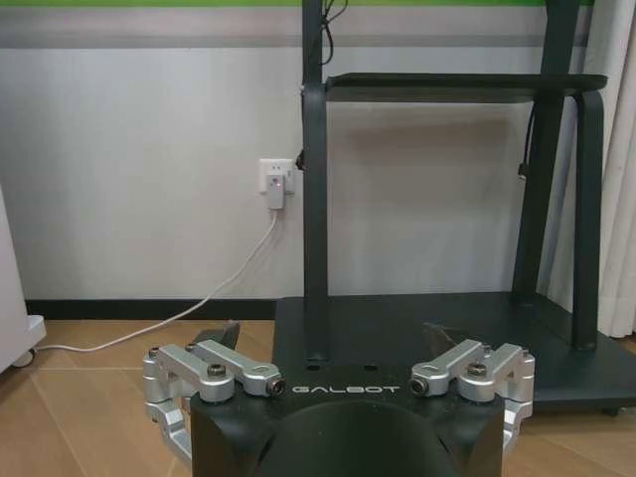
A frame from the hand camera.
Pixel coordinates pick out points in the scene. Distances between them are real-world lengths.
The segment joining the spot at <454, 119> and the spot at <137, 258> has a length of 87.9 cm.
Measured from the camera, the spot at <421, 133> is 94.4 cm away.
The spot at <454, 119> has a depth from the camera of 93.6 cm.
